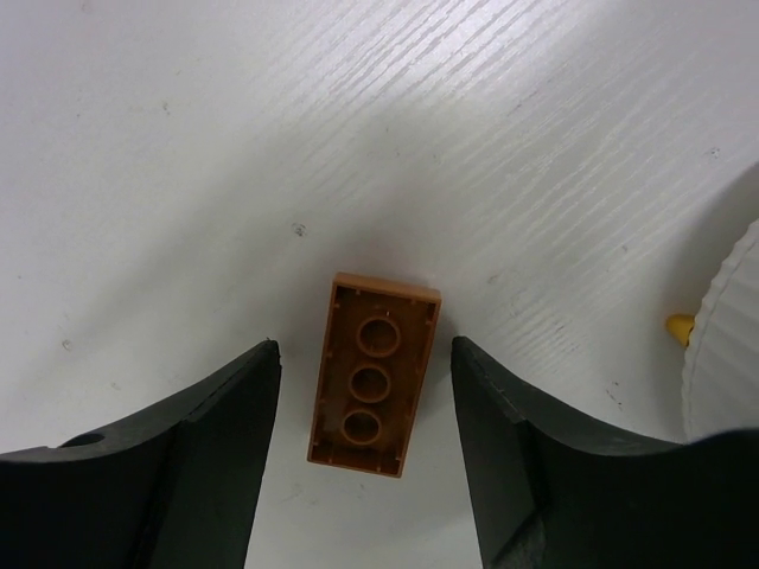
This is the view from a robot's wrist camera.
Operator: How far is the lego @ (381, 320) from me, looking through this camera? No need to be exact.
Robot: 14 centimetres
